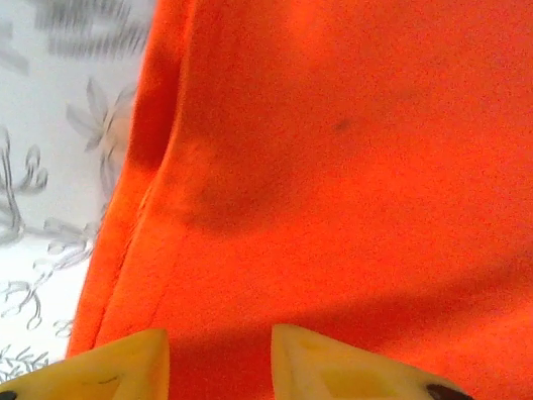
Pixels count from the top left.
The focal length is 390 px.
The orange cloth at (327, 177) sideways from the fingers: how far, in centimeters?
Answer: right: 3.6 centimeters
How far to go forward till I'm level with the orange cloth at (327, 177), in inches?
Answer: approximately 2.0 inches
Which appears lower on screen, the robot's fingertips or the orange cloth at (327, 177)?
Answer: the robot's fingertips
